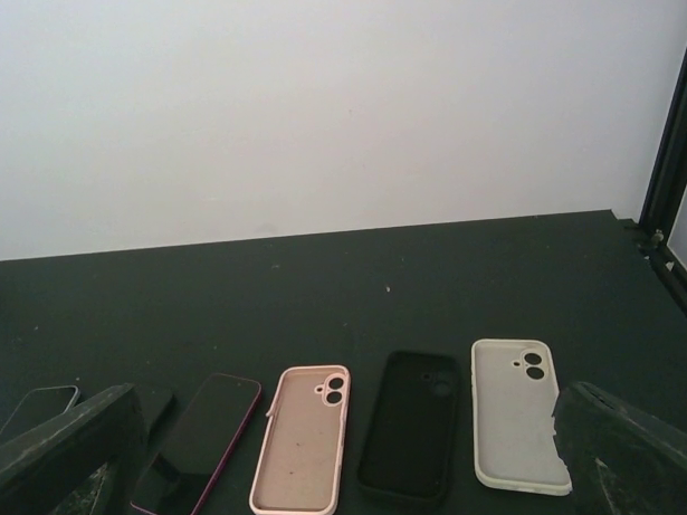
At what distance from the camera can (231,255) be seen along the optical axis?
0.682m

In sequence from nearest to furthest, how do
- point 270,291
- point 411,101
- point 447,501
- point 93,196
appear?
point 447,501, point 411,101, point 270,291, point 93,196

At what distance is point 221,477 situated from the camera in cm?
39.8

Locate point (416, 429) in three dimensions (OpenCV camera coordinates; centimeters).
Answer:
(6.6, 15.7, 40.0)

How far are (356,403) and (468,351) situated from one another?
13.0 cm

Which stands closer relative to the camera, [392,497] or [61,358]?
[392,497]

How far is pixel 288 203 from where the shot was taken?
66.2cm

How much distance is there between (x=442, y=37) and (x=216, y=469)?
1.686 ft

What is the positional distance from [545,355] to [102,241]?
0.707 meters

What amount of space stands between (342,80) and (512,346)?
369 mm

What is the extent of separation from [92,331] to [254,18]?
18.26 inches

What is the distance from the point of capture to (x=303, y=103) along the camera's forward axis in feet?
1.852

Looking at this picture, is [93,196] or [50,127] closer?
[50,127]

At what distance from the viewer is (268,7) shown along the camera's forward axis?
500 mm

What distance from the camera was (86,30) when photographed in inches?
21.18

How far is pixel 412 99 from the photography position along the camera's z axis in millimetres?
547

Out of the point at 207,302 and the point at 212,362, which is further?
the point at 207,302

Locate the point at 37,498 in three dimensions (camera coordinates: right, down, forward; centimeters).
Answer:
(-4.5, 3.5, 6.3)

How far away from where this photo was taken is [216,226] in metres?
0.703

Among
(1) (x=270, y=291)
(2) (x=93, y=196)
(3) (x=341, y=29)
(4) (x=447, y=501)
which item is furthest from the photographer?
(2) (x=93, y=196)

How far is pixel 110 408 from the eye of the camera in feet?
0.266

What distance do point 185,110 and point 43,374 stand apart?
391 mm

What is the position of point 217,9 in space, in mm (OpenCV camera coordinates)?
(-149, -292, 507)
